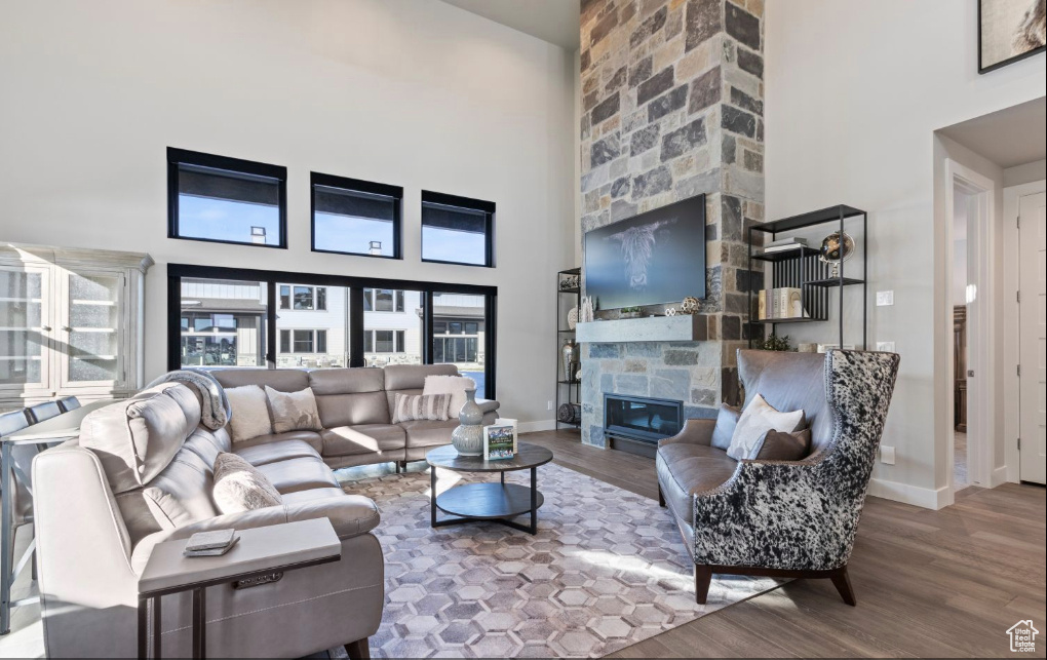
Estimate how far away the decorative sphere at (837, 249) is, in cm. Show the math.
Edge pixels: (819, 248), (854, 248)
Physical size ≈ 26.6 cm
Size in the image = 854 − 819 = 35 px
Focal length ≈ 490 px
Depth = focal length × physical size / size in the image = 490 × 26.6 / 35 = 372.4 cm
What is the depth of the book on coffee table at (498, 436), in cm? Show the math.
Edge pixels: (500, 418), (500, 459)
Physical size ≈ 25.1 cm
Size in the image = 459 − 418 = 41 px
Depth = focal length × physical size / size in the image = 490 × 25.1 / 41 = 300.0 cm
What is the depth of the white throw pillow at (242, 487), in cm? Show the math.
Edge pixels: (211, 493), (280, 493)
Physical size ≈ 24.7 cm
Size in the image = 280 − 211 = 69 px
Depth = focal length × physical size / size in the image = 490 × 24.7 / 69 = 175.4 cm
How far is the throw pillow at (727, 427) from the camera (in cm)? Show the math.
Edge pixels: (732, 406), (716, 448)
Physical size ≈ 27.5 cm
Size in the image = √((732 − 716)² + (448 − 406)²) = 45 px
Depth = focal length × physical size / size in the image = 490 × 27.5 / 45 = 299.4 cm
